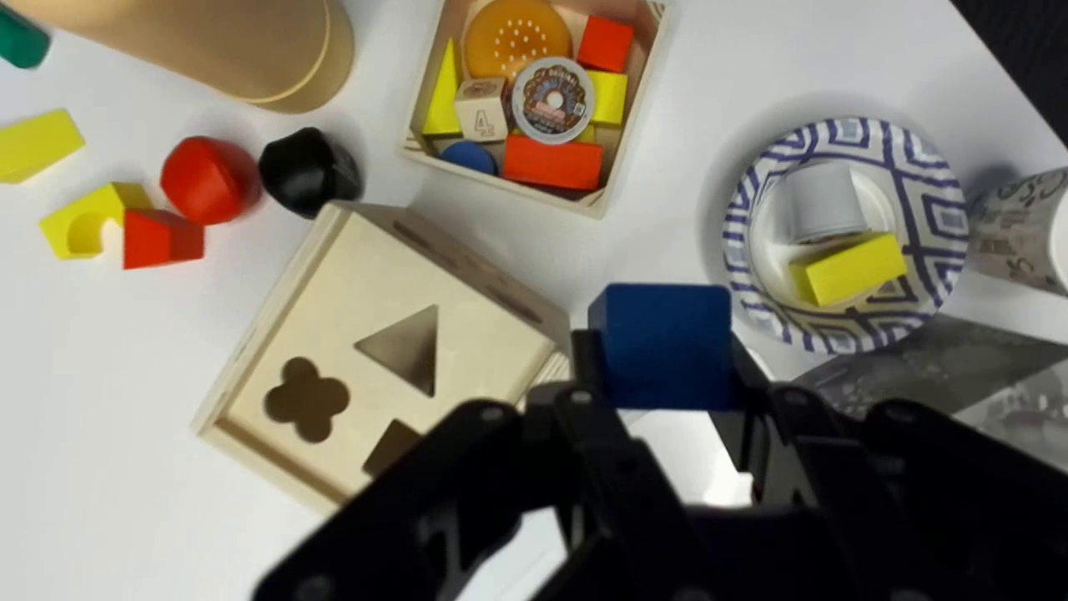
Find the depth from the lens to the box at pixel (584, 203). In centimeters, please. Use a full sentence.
The camera is separated from the box at pixel (584, 203) by 36.6 centimeters.
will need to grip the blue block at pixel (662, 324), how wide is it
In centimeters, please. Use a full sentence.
The width of the blue block at pixel (662, 324) is 3.1 centimeters.
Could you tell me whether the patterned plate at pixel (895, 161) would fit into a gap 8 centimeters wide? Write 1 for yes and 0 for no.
0
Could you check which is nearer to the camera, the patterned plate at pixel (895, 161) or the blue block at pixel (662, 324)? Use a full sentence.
Looking at the patterned plate at pixel (895, 161) and the blue block at pixel (662, 324), what sits nearer the lens is the blue block.
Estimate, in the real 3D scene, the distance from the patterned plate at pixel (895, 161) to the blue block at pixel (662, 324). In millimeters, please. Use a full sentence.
The 3D distance between the patterned plate at pixel (895, 161) and the blue block at pixel (662, 324) comes to 328 millimeters.
